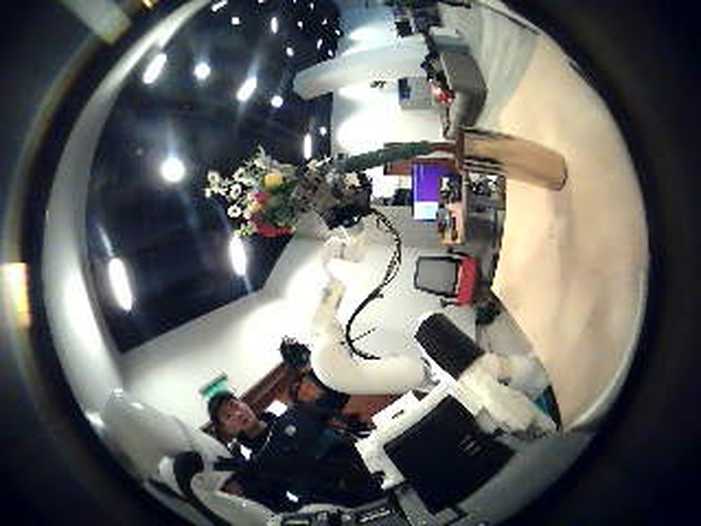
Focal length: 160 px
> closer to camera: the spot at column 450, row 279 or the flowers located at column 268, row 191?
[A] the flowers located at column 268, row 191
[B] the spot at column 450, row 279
A
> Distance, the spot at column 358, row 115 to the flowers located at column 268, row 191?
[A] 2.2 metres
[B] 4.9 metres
B
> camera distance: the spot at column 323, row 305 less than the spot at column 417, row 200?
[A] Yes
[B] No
A
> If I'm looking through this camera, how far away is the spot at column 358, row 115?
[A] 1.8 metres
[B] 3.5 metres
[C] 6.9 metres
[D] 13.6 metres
B
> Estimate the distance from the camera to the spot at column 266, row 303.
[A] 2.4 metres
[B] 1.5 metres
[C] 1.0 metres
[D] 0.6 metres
A
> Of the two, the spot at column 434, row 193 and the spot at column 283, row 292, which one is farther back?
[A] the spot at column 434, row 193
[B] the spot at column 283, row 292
B
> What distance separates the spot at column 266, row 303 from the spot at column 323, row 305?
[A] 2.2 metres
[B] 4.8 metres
A
